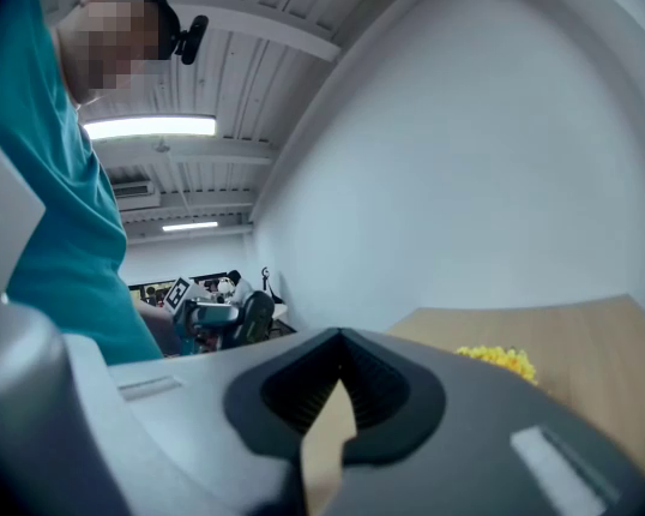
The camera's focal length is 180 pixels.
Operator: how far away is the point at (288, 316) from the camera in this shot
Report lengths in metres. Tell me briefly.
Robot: I'd estimate 3.13 m.
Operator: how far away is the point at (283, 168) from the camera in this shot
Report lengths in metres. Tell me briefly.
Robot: I'd estimate 2.31 m.
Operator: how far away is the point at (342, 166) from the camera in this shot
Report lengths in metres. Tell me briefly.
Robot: I'd estimate 1.33 m.
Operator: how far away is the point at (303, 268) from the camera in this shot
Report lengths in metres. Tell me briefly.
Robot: I'd estimate 2.23 m.
